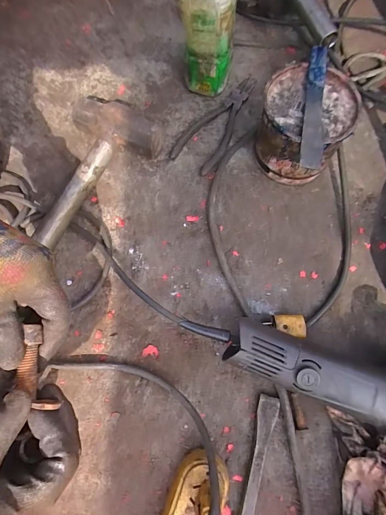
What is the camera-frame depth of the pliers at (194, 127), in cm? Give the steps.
Edge pixels: (169, 159), (256, 81)
Physical size across the line of sight ≈ 18.8 cm
Size in the image = sqrt((256 - 169)^2 + (159 - 81)^2) = 117 px
Focal length ≈ 320 px
Depth = focal length * physical size / size in the image = 320 * 18.8 / 117 = 51.4 cm
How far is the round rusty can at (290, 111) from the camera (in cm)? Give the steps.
Edge pixels: (304, 62), (304, 184)
Physical size across the line of sight ≈ 17.0 cm
Size in the image = 184 - 62 = 122 px
Depth = focal length * physical size / size in the image = 320 * 17.0 / 122 = 44.6 cm
